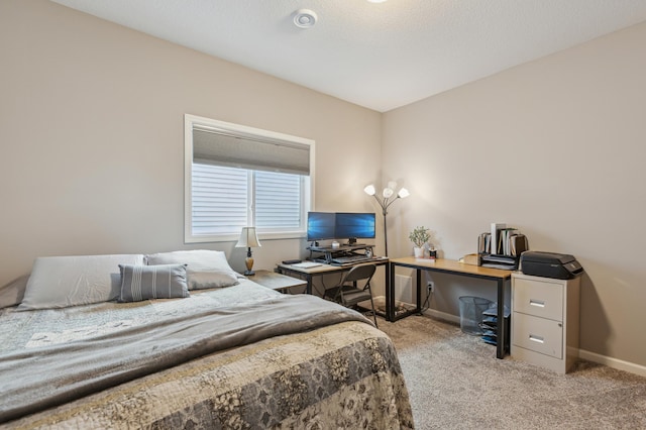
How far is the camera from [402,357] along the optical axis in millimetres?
2617

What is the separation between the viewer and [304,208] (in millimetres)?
3643

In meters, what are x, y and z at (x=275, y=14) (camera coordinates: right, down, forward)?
(-0.36, -1.48, 2.28)

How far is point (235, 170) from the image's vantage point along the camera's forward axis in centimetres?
316

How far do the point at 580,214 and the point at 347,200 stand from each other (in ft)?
7.65

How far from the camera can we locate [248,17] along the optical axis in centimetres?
231

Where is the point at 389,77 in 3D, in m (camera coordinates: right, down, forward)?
(0.70, -1.46, 3.26)

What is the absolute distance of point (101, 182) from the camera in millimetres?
2359

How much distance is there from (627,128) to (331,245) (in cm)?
282

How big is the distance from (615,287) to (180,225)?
3680mm

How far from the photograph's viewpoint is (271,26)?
2.42 metres

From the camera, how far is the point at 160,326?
51.9 inches

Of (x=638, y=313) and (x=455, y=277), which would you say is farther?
(x=455, y=277)

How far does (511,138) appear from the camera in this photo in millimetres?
3098

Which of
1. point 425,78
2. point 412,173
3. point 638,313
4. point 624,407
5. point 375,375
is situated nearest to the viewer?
point 375,375

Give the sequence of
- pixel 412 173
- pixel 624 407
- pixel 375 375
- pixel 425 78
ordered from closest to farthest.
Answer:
pixel 375 375, pixel 624 407, pixel 425 78, pixel 412 173

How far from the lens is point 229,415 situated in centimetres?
97

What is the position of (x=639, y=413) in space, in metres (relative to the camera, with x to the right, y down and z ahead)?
(1.95, 1.22, 1.89)

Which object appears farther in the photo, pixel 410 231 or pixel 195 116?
pixel 410 231

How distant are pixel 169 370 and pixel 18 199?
1964 millimetres

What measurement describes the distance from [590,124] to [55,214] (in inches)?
168

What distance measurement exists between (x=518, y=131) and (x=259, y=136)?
260cm

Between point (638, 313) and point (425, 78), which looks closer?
point (638, 313)
